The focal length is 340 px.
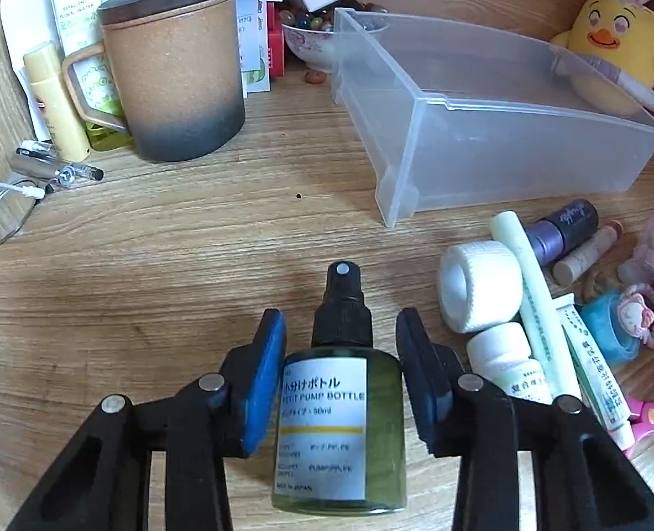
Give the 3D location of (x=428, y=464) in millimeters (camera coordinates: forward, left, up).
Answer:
(112, -38, -78)

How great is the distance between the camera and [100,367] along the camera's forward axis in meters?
0.127

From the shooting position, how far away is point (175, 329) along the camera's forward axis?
5.58 inches

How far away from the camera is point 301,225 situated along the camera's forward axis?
0.180 m

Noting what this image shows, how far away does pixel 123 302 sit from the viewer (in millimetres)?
147

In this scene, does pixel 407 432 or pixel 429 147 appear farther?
pixel 429 147

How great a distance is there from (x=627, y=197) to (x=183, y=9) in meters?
0.361

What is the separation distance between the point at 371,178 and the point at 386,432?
0.509 feet

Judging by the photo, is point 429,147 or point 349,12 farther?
point 349,12

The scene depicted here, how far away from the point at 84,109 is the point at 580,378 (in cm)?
32.7

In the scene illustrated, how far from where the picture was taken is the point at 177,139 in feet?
0.617

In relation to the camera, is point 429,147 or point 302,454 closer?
point 302,454

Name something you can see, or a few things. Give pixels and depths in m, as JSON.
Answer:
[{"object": "desk", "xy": [148, 263], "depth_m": 0.161}, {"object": "green pump bottle", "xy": [340, 420], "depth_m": 0.084}]

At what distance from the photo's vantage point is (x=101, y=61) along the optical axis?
15.9 centimetres

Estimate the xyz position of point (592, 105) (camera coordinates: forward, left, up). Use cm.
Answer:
(23.0, -26.2, 15.2)

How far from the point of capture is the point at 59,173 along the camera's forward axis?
18.8cm

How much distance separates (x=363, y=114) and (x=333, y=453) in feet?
0.600

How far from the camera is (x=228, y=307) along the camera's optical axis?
0.492 ft
